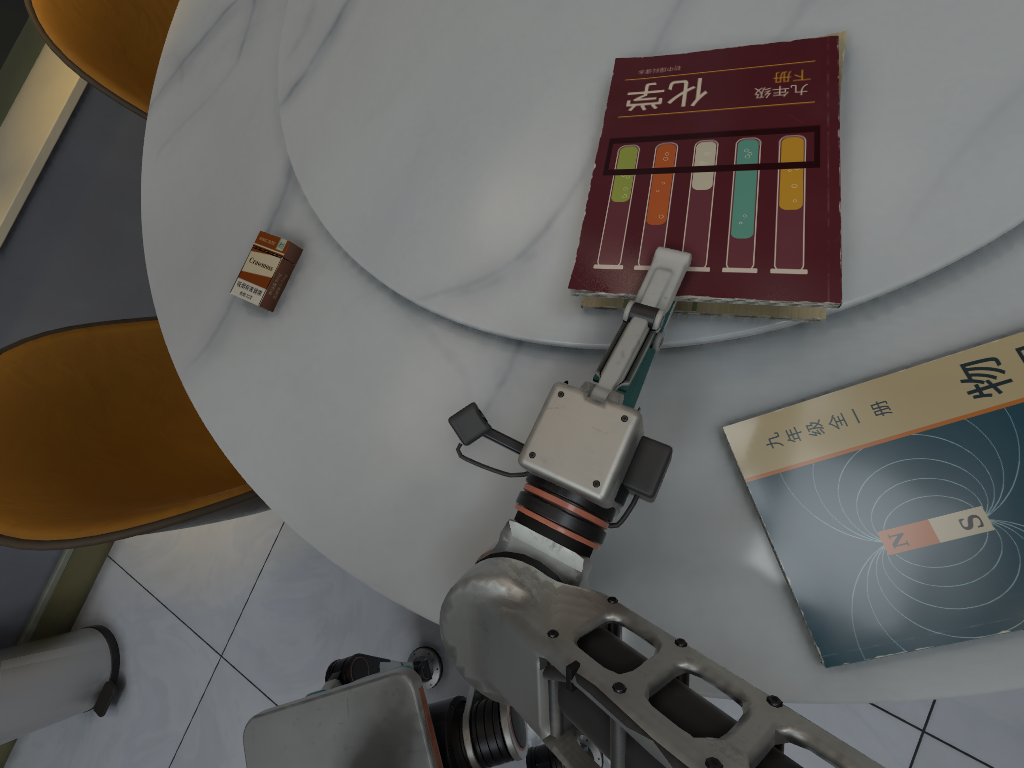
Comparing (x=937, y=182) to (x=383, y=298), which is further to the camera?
(x=383, y=298)

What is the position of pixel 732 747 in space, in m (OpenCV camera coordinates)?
(0.080, 0.133, 0.170)

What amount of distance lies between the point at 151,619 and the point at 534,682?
1809 millimetres

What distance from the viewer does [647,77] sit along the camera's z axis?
0.432m

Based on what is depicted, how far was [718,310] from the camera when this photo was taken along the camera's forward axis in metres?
0.391

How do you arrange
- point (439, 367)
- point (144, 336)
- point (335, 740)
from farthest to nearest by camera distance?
1. point (144, 336)
2. point (335, 740)
3. point (439, 367)

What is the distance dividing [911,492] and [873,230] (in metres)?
0.206

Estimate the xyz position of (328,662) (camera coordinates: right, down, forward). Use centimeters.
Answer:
(-50.2, 76.2, 127.1)

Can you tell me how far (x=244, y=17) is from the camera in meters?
0.722

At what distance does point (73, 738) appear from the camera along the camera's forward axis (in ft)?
4.865

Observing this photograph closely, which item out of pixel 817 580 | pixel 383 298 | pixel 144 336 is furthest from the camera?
pixel 144 336

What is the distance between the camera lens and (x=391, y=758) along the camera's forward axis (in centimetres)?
62.0

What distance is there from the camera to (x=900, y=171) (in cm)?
37.7

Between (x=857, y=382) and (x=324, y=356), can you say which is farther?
(x=324, y=356)

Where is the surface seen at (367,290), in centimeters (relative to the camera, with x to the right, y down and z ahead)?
(-16.9, -11.0, 54.4)

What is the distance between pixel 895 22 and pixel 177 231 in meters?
0.861

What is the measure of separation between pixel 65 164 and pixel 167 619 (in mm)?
1325

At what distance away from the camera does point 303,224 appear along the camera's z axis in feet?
1.956

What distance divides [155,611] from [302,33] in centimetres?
170.3

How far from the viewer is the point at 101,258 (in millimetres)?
1288

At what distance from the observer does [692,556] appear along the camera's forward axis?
0.387 meters

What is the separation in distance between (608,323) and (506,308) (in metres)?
0.102

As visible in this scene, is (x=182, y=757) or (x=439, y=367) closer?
(x=439, y=367)
